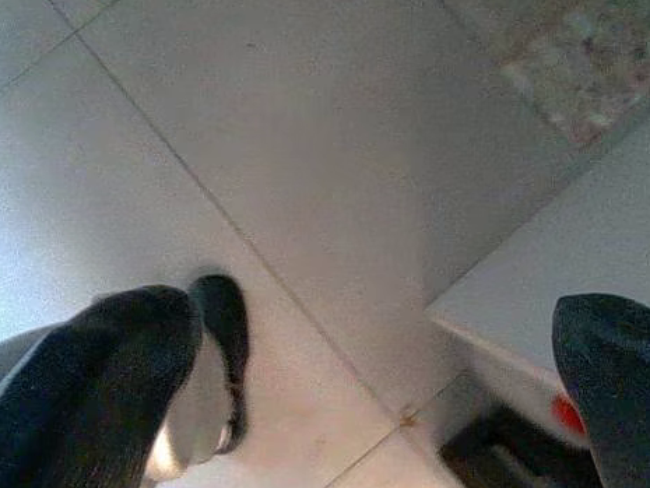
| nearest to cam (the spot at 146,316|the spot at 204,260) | the spot at 146,316 |
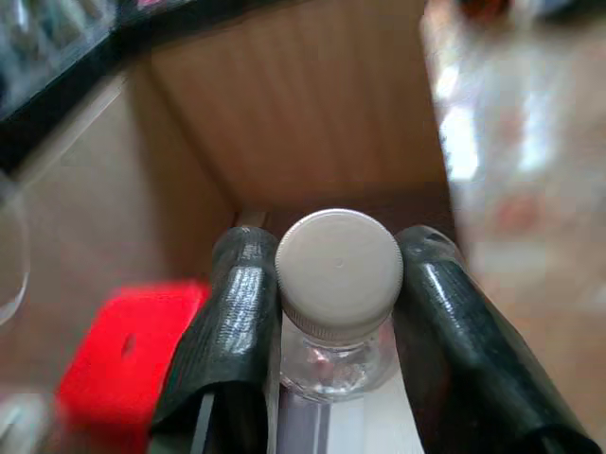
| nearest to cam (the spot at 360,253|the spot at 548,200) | the spot at 360,253 |
